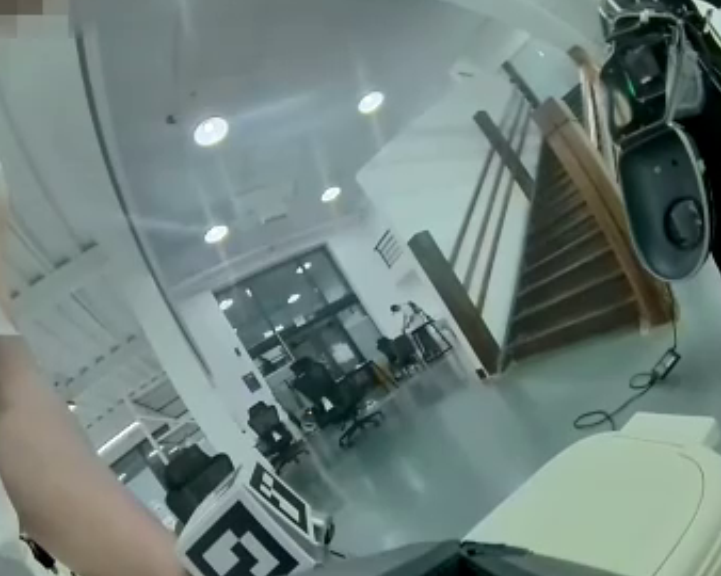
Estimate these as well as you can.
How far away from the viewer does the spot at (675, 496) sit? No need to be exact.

Roughly 130 mm

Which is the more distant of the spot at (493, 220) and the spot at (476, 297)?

The spot at (493, 220)

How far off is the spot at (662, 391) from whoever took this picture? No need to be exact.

Roughly 766 mm

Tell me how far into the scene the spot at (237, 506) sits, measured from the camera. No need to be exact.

Roughly 164 mm

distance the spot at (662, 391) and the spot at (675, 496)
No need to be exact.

Roughly 1045 mm

